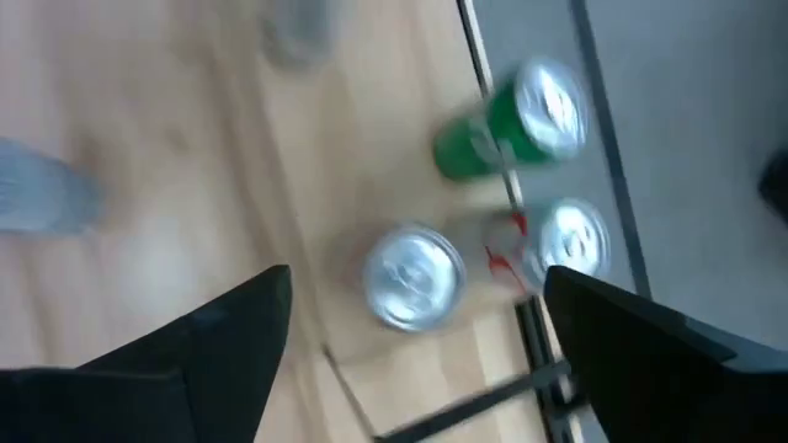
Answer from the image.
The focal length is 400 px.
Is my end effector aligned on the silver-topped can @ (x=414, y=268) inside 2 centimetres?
no

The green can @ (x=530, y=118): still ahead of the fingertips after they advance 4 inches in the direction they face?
yes

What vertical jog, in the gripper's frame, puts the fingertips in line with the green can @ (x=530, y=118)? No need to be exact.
It's 3 centimetres up.

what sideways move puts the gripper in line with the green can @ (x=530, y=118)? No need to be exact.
7 centimetres to the right.

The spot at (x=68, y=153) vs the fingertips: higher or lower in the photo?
In the photo, the spot at (x=68, y=153) appears higher than the fingertips.

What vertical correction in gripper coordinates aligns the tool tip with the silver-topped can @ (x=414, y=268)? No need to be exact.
Move the gripper 5 centimetres down.

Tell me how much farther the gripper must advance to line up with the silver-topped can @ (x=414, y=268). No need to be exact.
I'd say 10 centimetres.

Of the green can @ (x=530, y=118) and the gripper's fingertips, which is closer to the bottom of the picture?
The gripper's fingertips are closer to the bottom edge than the green can @ (x=530, y=118).

